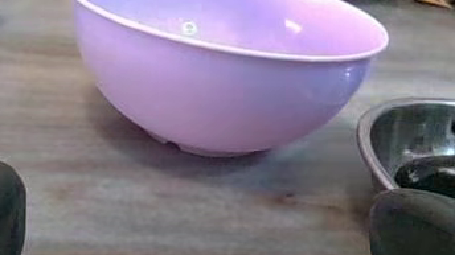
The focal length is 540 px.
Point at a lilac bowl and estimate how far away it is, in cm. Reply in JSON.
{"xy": [228, 61], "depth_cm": 17.7}
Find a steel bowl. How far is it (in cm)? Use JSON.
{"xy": [404, 130], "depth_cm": 24.7}
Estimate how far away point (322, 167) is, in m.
0.249
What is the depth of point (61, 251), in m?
0.179
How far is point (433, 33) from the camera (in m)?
0.495
